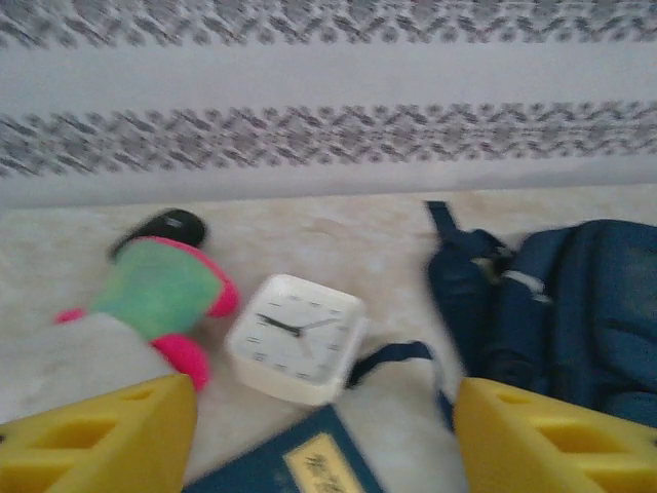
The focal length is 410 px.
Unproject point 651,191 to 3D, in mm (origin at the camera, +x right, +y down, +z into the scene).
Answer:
(419, -74, 507)

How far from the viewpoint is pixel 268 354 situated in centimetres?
30.1

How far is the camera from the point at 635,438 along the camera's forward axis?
6.4 cm

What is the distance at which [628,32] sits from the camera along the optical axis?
0.408 metres

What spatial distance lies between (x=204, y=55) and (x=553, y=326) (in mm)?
384

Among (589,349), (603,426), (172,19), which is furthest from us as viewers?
(172,19)

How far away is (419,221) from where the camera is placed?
456 mm

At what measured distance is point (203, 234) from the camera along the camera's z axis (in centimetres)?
41.9

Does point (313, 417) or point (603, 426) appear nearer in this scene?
point (603, 426)

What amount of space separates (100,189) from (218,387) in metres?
0.298

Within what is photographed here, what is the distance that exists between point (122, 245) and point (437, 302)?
306 millimetres

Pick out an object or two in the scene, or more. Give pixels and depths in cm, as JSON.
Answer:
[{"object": "booklet", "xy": [298, 467], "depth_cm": 25.6}]

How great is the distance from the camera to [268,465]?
0.843 ft

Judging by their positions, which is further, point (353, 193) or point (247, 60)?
point (353, 193)

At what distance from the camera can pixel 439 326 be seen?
350 millimetres

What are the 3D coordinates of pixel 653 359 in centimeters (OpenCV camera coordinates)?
(22.3, 7.4, 26.9)

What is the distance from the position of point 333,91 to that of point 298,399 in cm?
30.3

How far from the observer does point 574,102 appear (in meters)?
0.452
